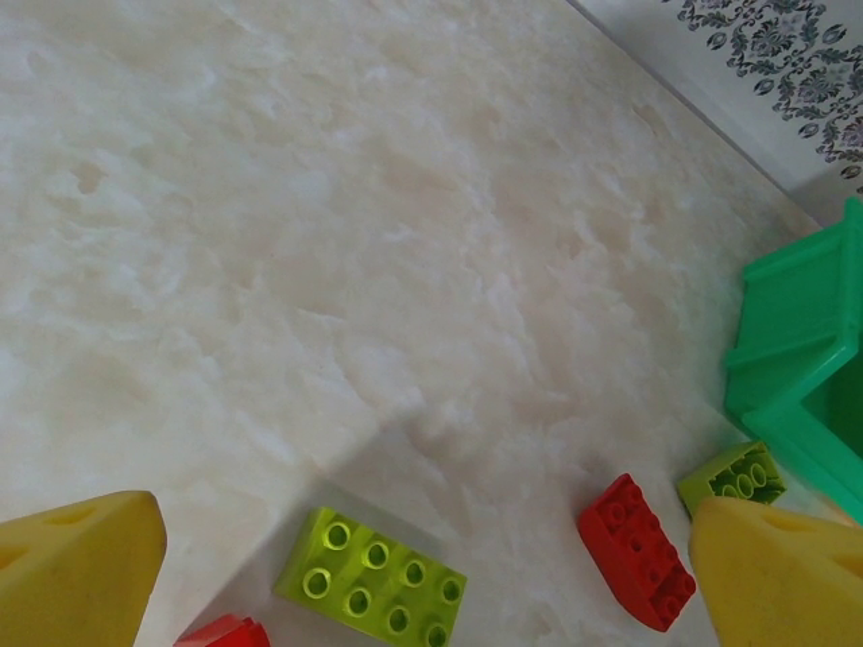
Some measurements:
**If this photo were flipped horizontally, left to right, would the lime green brick at 352,573 be on the right or left side of the red curved lego at 630,549?**
Right

**If the red curved lego at 630,549 were packed so it is in the same image column as the lime green brick at 352,573, would that mean pushing it right?**
No

